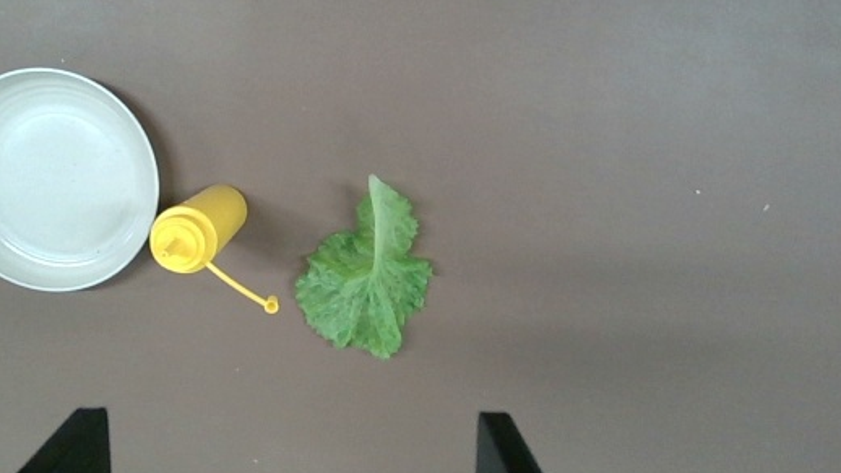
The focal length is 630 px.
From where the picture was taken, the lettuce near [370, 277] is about 558 mm away.
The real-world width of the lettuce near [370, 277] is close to 109 mm.
